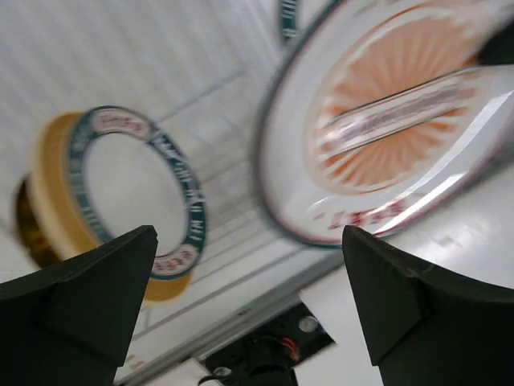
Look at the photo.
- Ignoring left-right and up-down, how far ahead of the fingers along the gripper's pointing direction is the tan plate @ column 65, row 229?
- In the gripper's forward direction, the gap from the tips to the tan plate @ column 65, row 229 measures 3.5 cm.
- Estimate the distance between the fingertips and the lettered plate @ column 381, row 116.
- Distance from the claw tips to the lettered plate @ column 381, row 116 is estimated at 9.7 cm.
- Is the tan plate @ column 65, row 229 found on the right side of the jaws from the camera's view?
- No.
